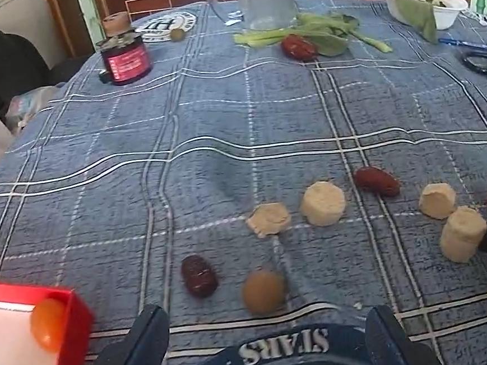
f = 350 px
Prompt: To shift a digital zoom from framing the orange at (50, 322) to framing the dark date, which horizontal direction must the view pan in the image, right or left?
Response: right

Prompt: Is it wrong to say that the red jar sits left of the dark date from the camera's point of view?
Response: no

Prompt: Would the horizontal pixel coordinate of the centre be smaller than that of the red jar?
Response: no

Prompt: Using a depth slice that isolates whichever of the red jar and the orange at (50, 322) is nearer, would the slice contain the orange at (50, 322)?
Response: yes

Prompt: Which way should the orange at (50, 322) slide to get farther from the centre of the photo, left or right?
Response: left

